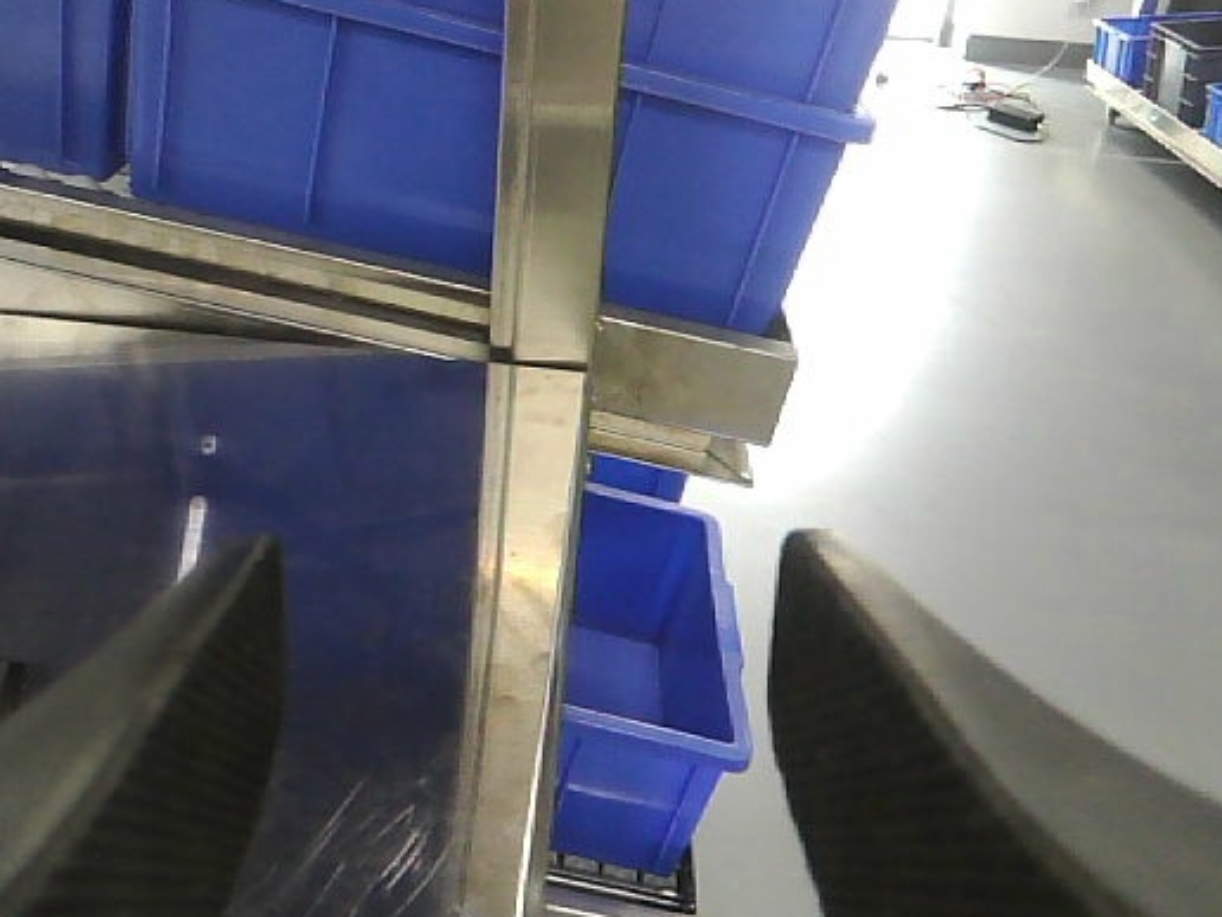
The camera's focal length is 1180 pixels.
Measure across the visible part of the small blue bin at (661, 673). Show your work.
Physical span ≈ 40.3 cm
Opposite edges: (645, 867), (676, 508)
Span in the image = √((676 − 645)² + (867 − 508)²) = 360 px
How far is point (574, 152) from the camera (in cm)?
65.6
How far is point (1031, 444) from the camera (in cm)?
242.1
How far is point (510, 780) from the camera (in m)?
0.424
